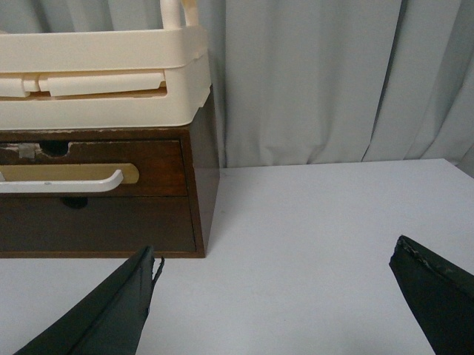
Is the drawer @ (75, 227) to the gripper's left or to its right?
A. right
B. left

B. left

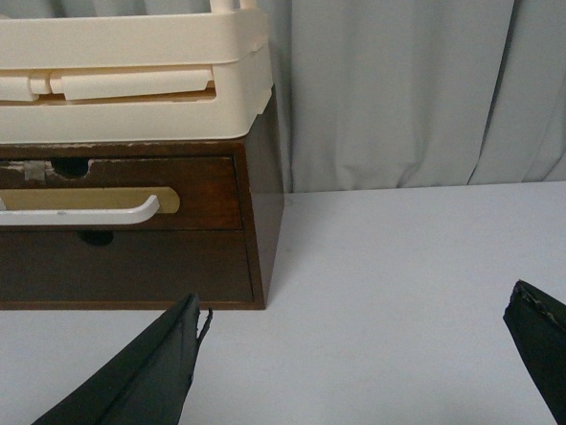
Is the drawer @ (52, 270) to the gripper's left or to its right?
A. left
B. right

A. left

